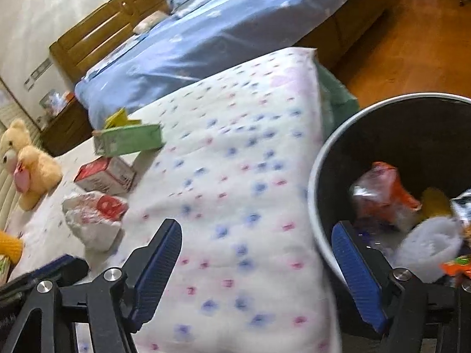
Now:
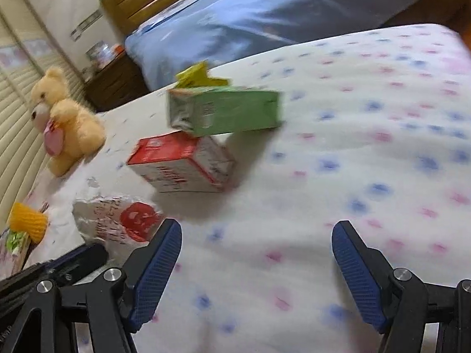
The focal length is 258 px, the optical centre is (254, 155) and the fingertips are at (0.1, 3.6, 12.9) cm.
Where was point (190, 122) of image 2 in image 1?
[104, 149]
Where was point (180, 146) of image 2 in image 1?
[101, 164]
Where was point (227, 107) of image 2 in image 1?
[125, 138]
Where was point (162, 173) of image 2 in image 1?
[95, 185]
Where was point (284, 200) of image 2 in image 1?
[155, 187]
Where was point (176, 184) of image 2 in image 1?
[104, 191]
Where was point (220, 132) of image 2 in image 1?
[122, 153]
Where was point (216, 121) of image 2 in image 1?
[119, 146]
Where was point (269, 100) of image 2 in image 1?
[153, 130]
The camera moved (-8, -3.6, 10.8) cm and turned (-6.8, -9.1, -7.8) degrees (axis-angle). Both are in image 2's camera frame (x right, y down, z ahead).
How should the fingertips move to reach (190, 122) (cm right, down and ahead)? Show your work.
In image 1: (104, 149)
Lens distortion: too large to triangulate
Depth by eye ≈ 16.5 cm
Right of the camera = (x - centre x) × depth / focal length = (190 - 254) × 16.5 / 258 = -4.1 cm
Down from the camera = (y - centre y) × depth / focal length = (122 - 155) × 16.5 / 258 = -2.1 cm
From the fingertips = (right, down, depth) - fingertips = (-4.1, -2.1, 16.5) - (0.1, 3.6, 12.9) = (-4.2, -5.7, 3.6) cm
Would closing now pinch that exact spot? no
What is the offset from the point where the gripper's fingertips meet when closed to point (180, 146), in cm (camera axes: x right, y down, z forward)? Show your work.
In image 1: (101, 164)
Lens distortion: noticeable, but triangulation still works here
Without the rotation = (101, 164) rotated by (6.8, 9.1, 7.8) degrees = (153, 117)
Disparity in y = 117 - 146 = -29 px
Pixels from centre = 117 - 155 = -38 px
Depth = (focal length × move down - pixels from centre × move ahead) / disparity = (258 × (-3.6) - (-38) × 10.8) / (-29) = (-928.8 - (-410.4)) / (-29) = -518.4 / (-29) = 17.9 cm
Right of the camera ≈ -5.3 cm
Down from the camera ≈ -0.6 cm
From the fingertips = (right, down, depth) - fingertips = (-5.3, -0.6, 17.9) - (0.1, 3.6, 12.9) = (-5.4, -4.2, 5.0) cm
Would closing now pinch that exact spot? no
